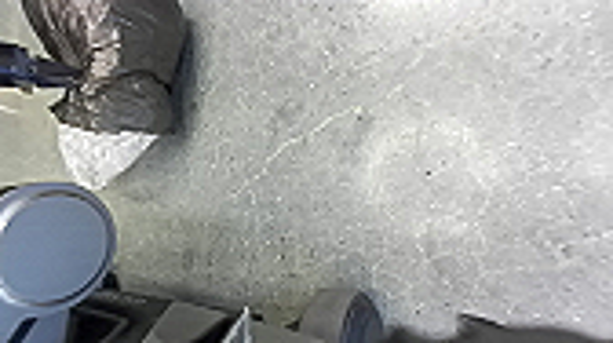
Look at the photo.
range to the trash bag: 0.512 meters
